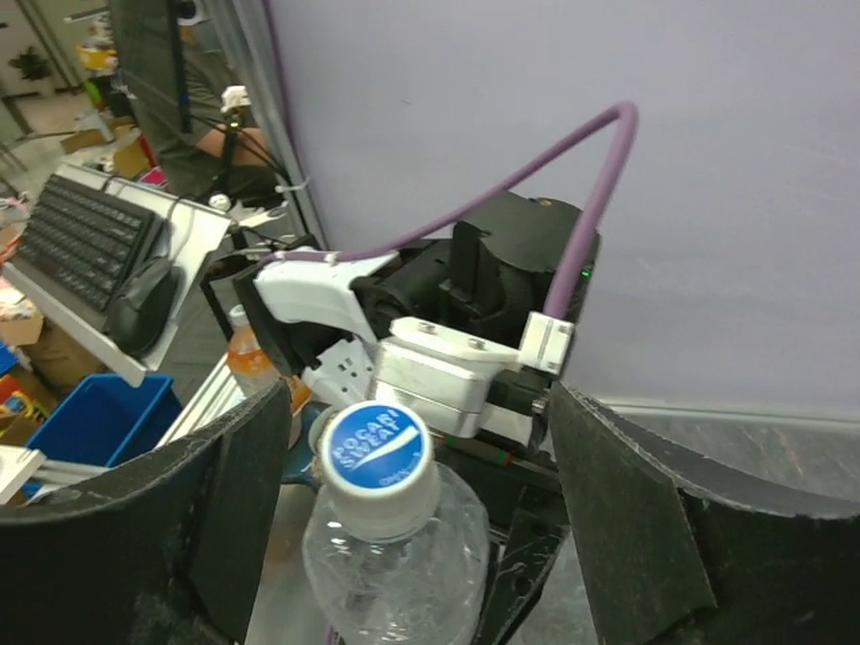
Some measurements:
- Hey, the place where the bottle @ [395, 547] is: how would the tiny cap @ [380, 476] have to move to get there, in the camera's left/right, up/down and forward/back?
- 0.2cm right / 2.6cm down / 1.9cm forward
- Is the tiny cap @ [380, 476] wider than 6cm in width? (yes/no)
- no
